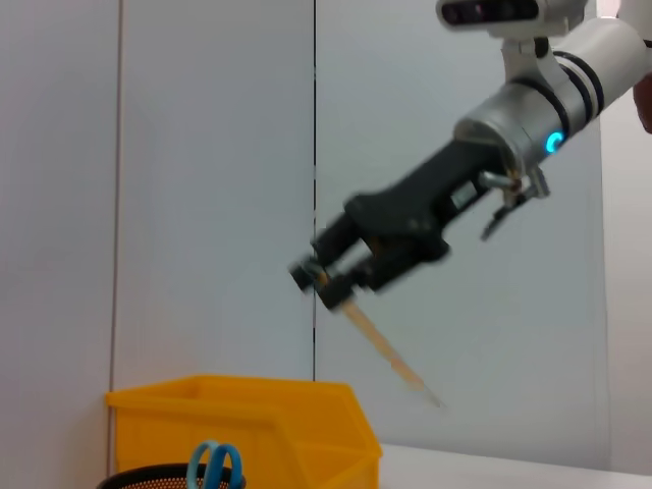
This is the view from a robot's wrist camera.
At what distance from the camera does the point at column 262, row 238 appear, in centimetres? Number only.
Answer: 81.1
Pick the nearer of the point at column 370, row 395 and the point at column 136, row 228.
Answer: point at column 136, row 228
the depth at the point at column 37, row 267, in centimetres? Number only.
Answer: 50.6
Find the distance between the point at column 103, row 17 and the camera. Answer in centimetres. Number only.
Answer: 57.7
